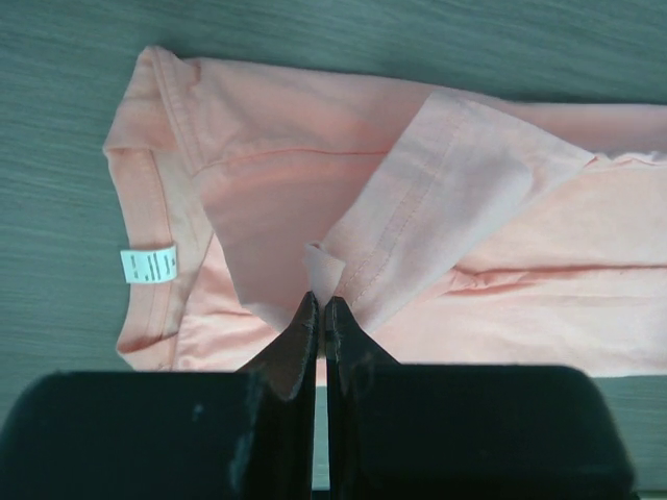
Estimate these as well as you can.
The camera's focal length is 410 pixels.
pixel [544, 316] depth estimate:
14.2 in
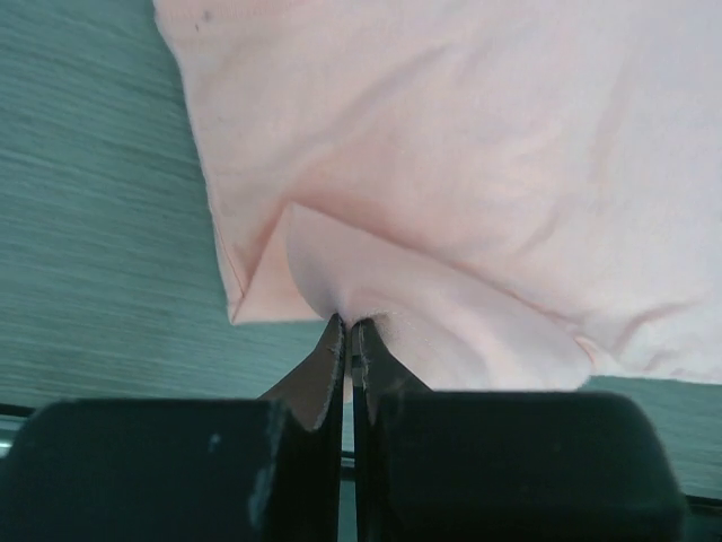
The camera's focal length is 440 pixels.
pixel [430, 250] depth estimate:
9.3 in
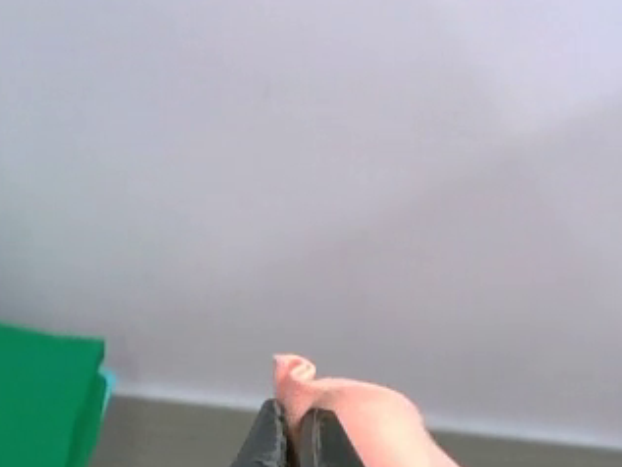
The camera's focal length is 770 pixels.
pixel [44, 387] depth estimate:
25.2 in
